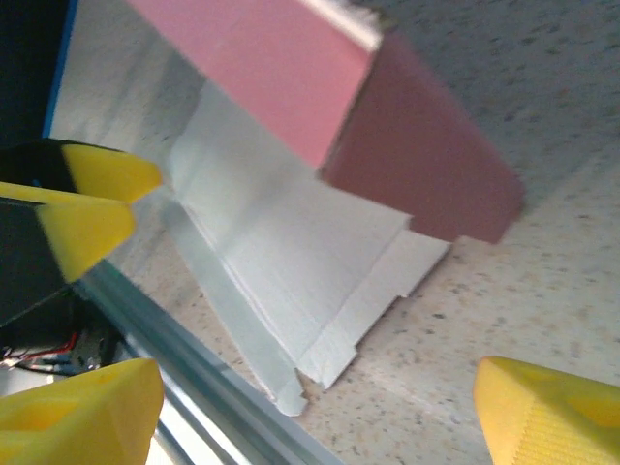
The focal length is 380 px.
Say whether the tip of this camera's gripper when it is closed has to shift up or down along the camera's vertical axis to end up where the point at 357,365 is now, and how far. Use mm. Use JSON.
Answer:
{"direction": "down", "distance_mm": 35}

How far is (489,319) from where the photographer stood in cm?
16.6

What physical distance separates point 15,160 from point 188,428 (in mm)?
222

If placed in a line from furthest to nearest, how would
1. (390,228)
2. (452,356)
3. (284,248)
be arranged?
(284,248) > (390,228) > (452,356)

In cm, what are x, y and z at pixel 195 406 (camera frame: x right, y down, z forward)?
(-8.9, 13.0, 28.9)

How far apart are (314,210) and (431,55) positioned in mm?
106

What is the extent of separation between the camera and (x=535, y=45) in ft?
0.541

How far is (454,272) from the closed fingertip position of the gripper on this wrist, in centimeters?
10.9

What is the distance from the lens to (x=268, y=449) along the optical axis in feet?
0.791

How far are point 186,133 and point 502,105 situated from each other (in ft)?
0.835

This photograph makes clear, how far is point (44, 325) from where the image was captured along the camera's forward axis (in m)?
0.385

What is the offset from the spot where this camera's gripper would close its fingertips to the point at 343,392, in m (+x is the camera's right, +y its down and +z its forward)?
(0.016, 0.052, 0.116)

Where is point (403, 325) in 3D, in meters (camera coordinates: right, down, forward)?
(0.046, 0.045, 0.191)

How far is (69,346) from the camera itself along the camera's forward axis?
0.408 meters

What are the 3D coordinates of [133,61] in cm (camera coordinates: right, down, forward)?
(-19.5, -19.1, 41.1)

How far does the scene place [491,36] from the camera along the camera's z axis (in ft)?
0.580

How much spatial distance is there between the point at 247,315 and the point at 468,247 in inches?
6.05

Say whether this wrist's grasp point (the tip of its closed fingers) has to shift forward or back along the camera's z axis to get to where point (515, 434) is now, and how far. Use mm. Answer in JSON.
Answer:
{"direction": "back", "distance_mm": 18}

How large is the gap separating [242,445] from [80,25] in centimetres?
58.0

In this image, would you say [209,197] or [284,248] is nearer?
[284,248]

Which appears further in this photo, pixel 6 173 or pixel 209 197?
pixel 209 197

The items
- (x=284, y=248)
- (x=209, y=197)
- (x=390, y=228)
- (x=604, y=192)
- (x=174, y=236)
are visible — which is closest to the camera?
(x=604, y=192)

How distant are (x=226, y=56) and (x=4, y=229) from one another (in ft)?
0.405

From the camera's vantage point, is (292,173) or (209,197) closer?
(292,173)

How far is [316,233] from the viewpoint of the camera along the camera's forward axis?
23.1 centimetres

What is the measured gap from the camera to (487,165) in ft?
0.370

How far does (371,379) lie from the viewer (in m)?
0.199
